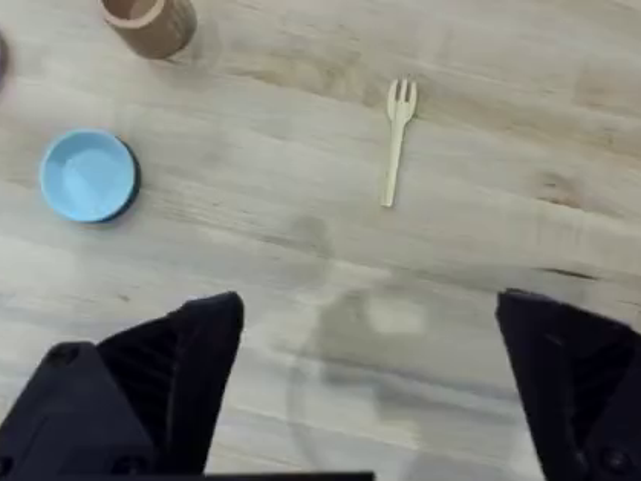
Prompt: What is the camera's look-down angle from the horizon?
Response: 85°.

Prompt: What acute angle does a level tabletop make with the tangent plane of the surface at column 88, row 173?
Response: 0°.

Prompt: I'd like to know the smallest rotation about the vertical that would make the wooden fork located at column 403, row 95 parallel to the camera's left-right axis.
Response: 86°.

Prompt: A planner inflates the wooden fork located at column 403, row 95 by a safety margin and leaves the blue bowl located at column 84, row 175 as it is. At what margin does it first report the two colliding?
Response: 20.9 cm.

